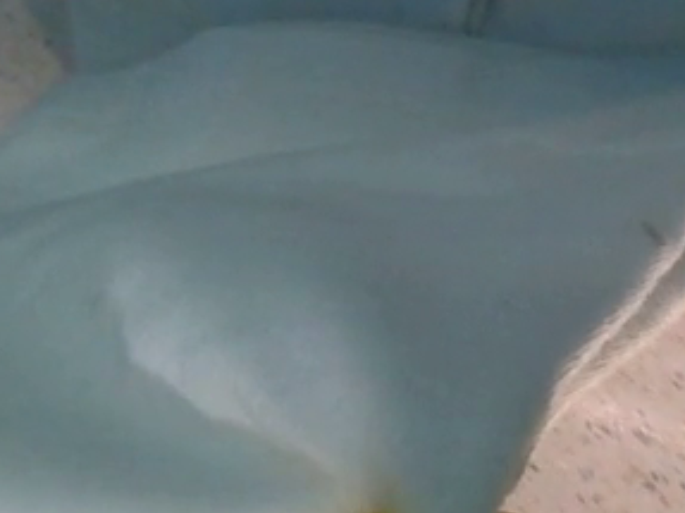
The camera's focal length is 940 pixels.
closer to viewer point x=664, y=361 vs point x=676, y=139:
point x=676, y=139
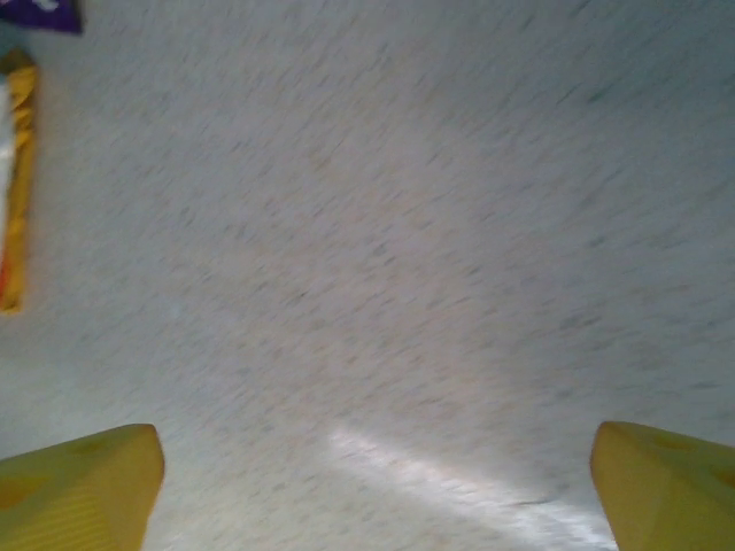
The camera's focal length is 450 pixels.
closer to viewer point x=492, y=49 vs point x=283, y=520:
point x=492, y=49
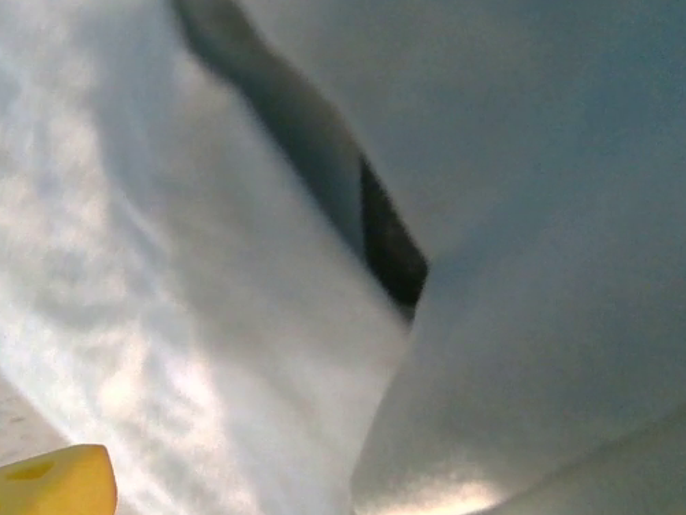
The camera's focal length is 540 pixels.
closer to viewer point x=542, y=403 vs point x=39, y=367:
point x=542, y=403
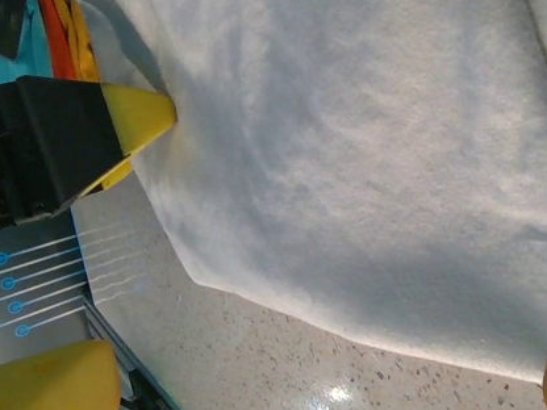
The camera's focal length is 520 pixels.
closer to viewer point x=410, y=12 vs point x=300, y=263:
point x=410, y=12
